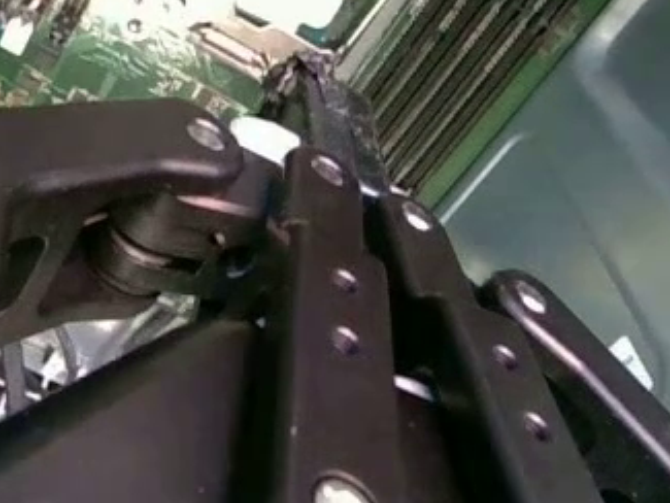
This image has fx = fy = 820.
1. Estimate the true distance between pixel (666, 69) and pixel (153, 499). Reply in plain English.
The 3D distance between pixel (666, 69) and pixel (153, 499) comes to 7.9 inches.
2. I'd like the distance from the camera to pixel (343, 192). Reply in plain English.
The distance from the camera to pixel (343, 192) comes out to 4.7 inches.
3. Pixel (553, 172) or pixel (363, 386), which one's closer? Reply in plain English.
Between pixel (553, 172) and pixel (363, 386), the nearer to the camera turns out to be pixel (363, 386).
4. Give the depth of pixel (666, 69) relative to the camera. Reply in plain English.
In camera coordinates, pixel (666, 69) has a depth of 8.8 inches.
